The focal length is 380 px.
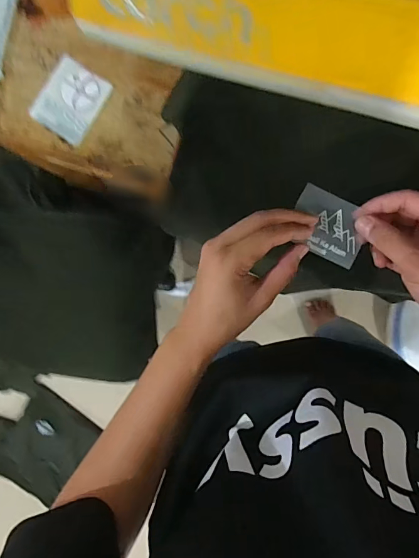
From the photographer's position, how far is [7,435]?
4.527ft

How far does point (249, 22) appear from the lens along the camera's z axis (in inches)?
6.15

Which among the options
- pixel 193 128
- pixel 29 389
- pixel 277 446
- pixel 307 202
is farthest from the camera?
pixel 29 389

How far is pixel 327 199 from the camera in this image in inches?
12.42

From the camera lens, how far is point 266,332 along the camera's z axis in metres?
1.294

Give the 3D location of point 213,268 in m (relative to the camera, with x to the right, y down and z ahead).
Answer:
(0.003, -0.008, 0.292)

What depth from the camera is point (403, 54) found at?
0.150 meters

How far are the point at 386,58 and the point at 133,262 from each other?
38.41 inches

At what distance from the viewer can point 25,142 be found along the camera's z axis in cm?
57.1

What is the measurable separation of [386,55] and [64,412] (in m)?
1.499

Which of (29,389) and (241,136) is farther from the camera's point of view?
(29,389)

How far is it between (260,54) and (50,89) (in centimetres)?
50.1

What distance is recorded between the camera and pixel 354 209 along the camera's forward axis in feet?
1.034

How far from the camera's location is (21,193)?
898 millimetres

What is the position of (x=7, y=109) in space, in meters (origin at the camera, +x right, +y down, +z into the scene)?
(-0.299, -0.251, 0.561)

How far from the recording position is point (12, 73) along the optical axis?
21.90 inches

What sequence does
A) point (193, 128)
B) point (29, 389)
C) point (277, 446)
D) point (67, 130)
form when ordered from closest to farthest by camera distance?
1. point (277, 446)
2. point (193, 128)
3. point (67, 130)
4. point (29, 389)

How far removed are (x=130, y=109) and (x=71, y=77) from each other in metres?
0.096

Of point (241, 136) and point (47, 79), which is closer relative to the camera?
point (241, 136)

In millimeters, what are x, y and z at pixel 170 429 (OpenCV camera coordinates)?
(-34, 134, 338)

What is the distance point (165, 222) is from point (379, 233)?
23.9cm

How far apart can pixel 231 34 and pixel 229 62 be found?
0.038 feet

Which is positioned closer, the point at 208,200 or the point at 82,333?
the point at 208,200
